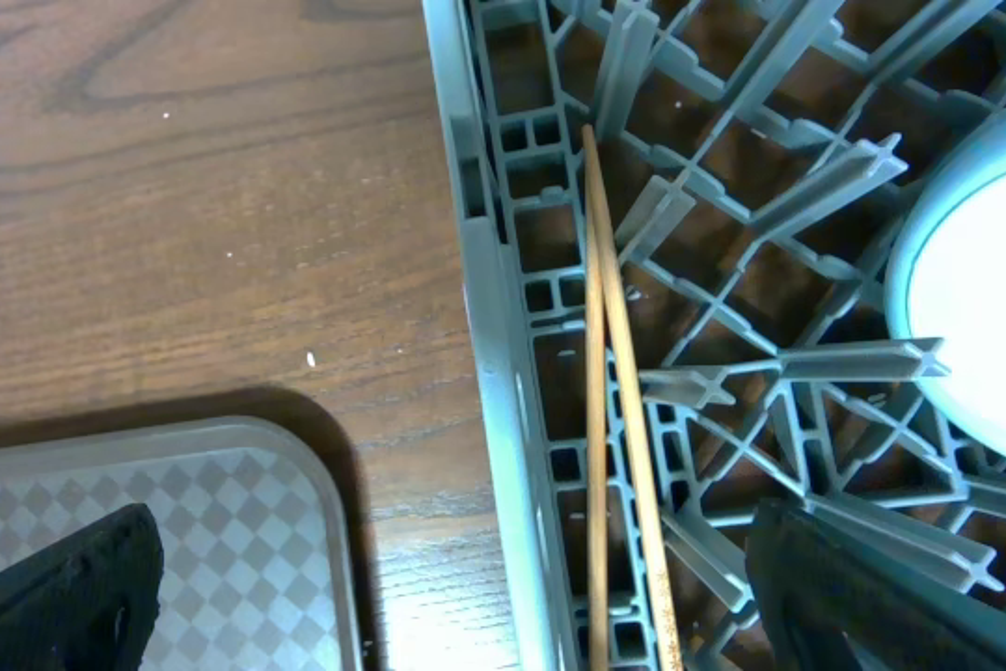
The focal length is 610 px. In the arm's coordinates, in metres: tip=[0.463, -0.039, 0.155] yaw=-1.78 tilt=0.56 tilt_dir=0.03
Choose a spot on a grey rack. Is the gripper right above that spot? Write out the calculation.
Grey rack: pixel (787, 388)
Going straight down, the gripper lands at: (497, 460)
Error right in the image ≈ 0.109 m
Error up in the image ≈ 0.030 m
Image right, in the arm's axes = (cos(yaw), sin(yaw)) = (cos(-1.78), sin(-1.78)) = (-0.208, -0.978)
Image up, in the arm's axes = (-sin(yaw), cos(yaw)) = (0.978, -0.208)
Move = error right × image right + error up × image up = 0.109 × (-0.208, -0.978) + 0.030 × (0.978, -0.208) = (0.007, -0.113) m
Goal = tip + move = (0.463, -0.039) + (0.007, -0.113) = (0.470, -0.152) m
Length of the move = √(0.007² + (-0.113)²) = 0.113 m
Lined up (within 0.02 m)? 0.113 ≥ 0.02, so no
